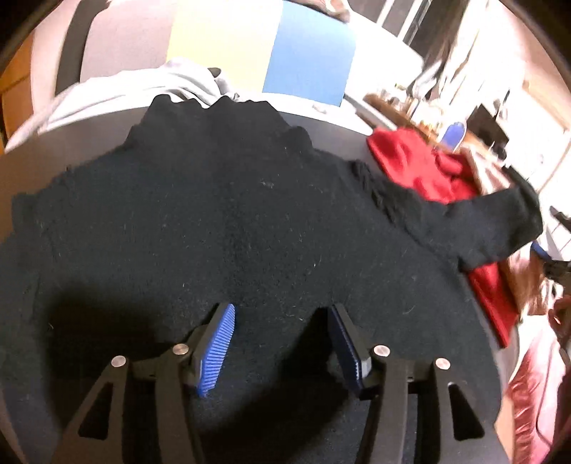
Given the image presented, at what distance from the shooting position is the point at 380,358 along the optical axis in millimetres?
73

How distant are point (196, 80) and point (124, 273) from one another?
2.151 ft

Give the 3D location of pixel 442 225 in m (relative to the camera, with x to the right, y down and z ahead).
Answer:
(0.218, -0.031, 0.239)

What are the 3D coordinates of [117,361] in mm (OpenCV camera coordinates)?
(-65, 46, 61)

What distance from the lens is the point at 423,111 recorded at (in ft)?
3.107

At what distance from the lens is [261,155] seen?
0.224 m

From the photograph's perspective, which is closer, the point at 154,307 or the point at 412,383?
the point at 412,383

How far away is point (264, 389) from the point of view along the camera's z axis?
0.339 feet

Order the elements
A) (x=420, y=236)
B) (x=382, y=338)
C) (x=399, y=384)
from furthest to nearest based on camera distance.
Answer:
1. (x=420, y=236)
2. (x=382, y=338)
3. (x=399, y=384)

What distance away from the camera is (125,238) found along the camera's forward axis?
0.418 feet

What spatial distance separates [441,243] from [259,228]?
0.226 m

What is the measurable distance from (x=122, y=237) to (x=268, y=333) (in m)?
0.119

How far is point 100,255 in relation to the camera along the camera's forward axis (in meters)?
0.114

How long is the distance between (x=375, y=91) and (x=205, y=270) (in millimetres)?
1512

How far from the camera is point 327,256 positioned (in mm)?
167

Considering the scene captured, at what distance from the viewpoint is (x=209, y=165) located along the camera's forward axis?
193mm

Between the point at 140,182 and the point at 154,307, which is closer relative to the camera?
the point at 154,307

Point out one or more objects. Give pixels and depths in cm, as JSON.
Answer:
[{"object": "black sweater", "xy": [249, 222], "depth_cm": 16.5}, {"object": "red garment", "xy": [422, 168], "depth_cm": 32.2}, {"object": "pale grey garment", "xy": [143, 88], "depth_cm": 39.7}, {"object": "dark worktop", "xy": [339, 142], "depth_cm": 33.1}]
